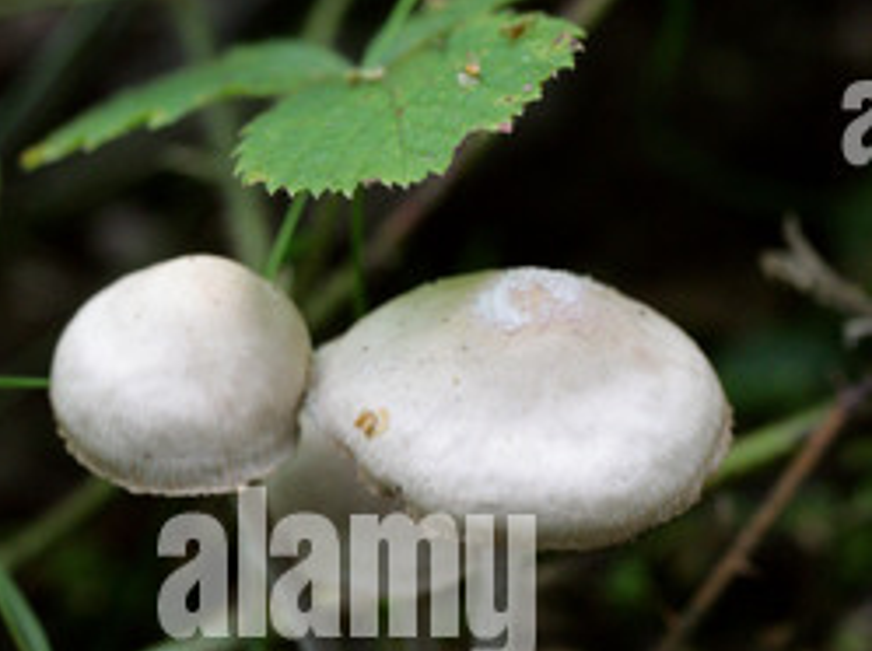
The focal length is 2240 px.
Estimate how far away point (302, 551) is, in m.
0.26
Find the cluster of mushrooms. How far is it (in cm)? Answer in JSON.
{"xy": [400, 446], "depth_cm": 21.6}
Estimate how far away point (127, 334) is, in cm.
22.2
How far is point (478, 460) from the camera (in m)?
0.21
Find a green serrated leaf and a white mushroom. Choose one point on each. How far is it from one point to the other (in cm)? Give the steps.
Green serrated leaf: pixel (407, 106), depth ~ 22.5 cm
White mushroom: pixel (520, 442), depth ~ 21.2 cm
Difference in the image plane ~ 3.6 cm
Depth difference = 22.5 - 21.2 = 1.3 cm
Straight-line distance = sqrt(difference in the image plane**2 + depth difference**2) = sqrt(3.6**2 + 1.3**2) = 3.8 cm
